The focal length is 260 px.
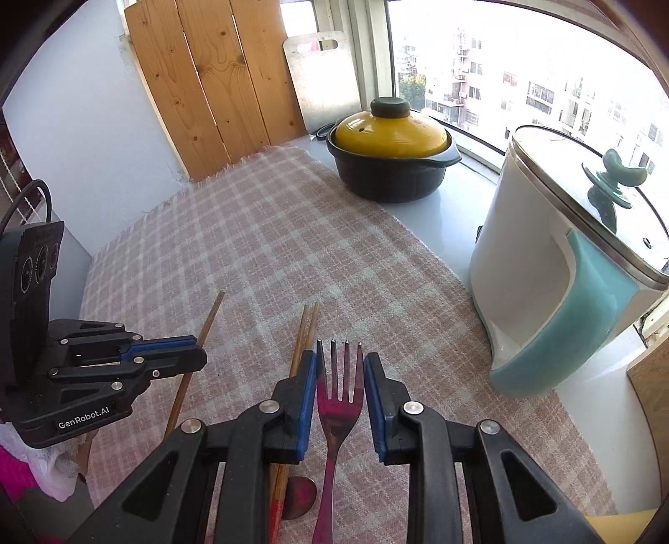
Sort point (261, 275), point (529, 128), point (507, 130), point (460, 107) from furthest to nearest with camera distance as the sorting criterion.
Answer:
point (460, 107) → point (507, 130) → point (261, 275) → point (529, 128)

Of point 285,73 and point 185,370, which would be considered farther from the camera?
point 285,73

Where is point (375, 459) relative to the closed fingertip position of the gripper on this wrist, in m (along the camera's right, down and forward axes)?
(0.028, 0.088, 0.032)

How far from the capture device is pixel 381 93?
45.2cm

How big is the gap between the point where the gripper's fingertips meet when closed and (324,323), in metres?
0.10

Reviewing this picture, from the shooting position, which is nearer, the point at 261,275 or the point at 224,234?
the point at 261,275

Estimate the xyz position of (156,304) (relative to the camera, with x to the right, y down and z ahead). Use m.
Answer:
(-0.233, 0.018, 0.274)

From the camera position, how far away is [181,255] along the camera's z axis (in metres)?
0.32

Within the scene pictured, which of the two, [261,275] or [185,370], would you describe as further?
[261,275]

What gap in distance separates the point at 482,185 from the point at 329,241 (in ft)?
0.84

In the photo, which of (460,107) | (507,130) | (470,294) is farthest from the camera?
(460,107)

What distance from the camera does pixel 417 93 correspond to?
0.41 metres

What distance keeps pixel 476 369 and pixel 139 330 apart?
14.85 inches

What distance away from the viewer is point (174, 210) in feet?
1.29

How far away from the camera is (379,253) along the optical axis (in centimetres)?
26.5

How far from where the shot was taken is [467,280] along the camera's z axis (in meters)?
0.23

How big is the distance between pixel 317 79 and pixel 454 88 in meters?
0.27

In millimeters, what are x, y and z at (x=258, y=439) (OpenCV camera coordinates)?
(-23, 43, 63)

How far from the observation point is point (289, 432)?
7.1 centimetres

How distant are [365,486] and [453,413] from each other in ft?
0.29

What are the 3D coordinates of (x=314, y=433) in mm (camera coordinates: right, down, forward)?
(-17, 110, 178)

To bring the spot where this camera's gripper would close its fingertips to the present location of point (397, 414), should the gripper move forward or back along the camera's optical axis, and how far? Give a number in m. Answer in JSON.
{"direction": "back", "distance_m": 0.053}

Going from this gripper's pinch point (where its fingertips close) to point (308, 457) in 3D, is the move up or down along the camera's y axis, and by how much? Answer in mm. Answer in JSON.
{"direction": "down", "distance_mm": 91}

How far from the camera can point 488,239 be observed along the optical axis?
0.586 ft

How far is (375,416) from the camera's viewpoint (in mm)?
78

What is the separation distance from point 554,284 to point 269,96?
53.2 cm

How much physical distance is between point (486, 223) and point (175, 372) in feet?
0.86
